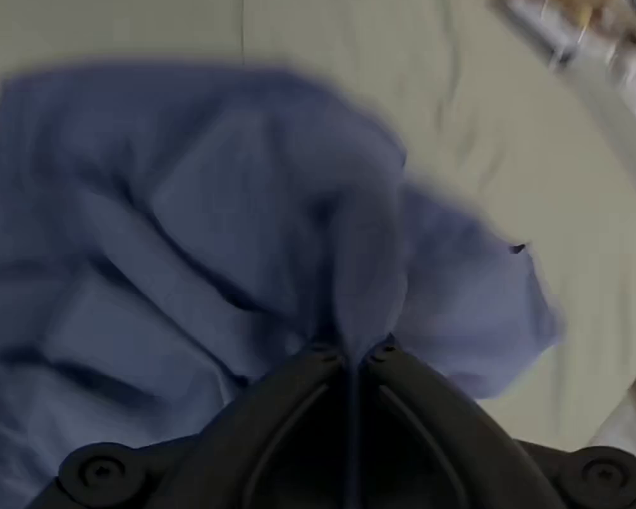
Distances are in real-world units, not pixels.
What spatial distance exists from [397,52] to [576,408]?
0.352 metres

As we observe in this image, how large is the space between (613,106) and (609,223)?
0.213m

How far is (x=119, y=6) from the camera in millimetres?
220

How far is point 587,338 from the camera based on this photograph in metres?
0.250

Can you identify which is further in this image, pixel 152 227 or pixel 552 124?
pixel 552 124

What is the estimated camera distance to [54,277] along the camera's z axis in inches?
5.97

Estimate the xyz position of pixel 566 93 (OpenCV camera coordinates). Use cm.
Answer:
(33.8, -20.4, 37.2)

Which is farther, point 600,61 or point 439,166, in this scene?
point 600,61

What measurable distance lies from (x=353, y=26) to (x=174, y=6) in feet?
0.541

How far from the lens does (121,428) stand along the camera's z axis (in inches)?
5.47

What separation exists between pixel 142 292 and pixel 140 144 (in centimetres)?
7.8

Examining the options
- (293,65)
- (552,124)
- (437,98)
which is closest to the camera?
(293,65)

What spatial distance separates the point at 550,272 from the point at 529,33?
390mm

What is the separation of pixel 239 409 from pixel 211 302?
88mm

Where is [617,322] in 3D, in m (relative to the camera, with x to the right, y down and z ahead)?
(0.284, 0.084, 0.268)

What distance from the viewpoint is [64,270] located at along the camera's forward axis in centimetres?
15.3

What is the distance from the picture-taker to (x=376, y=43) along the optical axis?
284mm

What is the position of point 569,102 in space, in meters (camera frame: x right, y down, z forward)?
(0.333, -0.187, 0.365)

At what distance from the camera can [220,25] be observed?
0.241 m

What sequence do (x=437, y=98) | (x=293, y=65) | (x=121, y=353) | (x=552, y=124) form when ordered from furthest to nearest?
(x=552, y=124) > (x=437, y=98) > (x=293, y=65) > (x=121, y=353)

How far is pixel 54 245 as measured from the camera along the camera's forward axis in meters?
0.154

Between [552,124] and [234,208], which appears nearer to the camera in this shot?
[234,208]

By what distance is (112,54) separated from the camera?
20.8 centimetres
